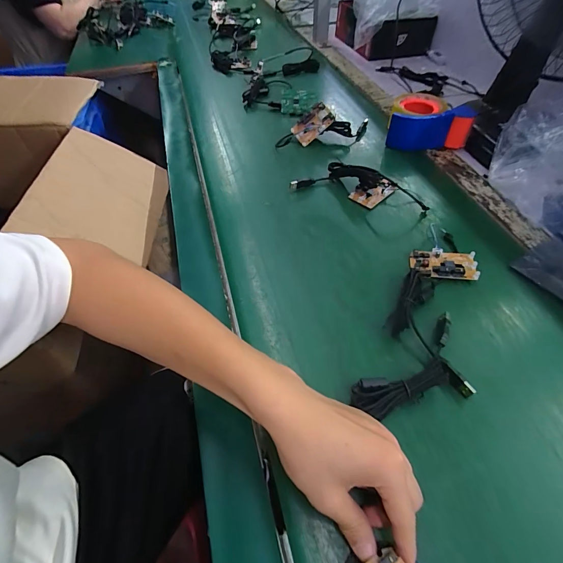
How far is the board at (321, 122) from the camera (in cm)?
63.1
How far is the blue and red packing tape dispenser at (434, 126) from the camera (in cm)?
62.6
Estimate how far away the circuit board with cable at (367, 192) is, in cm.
52.6
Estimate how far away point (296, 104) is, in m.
0.69
